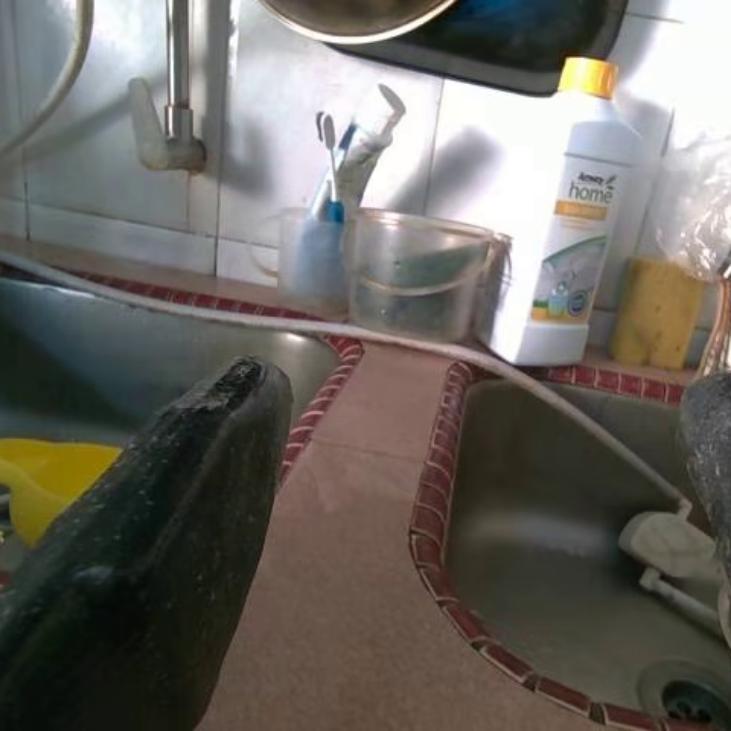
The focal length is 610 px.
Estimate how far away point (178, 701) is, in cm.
6.4
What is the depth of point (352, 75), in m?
0.522
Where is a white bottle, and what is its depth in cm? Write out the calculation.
Pixel: (535, 326)
Opposite edges: (519, 363), (602, 60)
Span in pixels = sqrt((602 - 519)^2 + (363 - 60)^2) = 314 px
Real span: about 22.6 cm
Distance from the camera = focal length * real span / span in pixels = 610 * 22.6 / 314 = 43.9 cm
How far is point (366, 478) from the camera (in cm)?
29.7
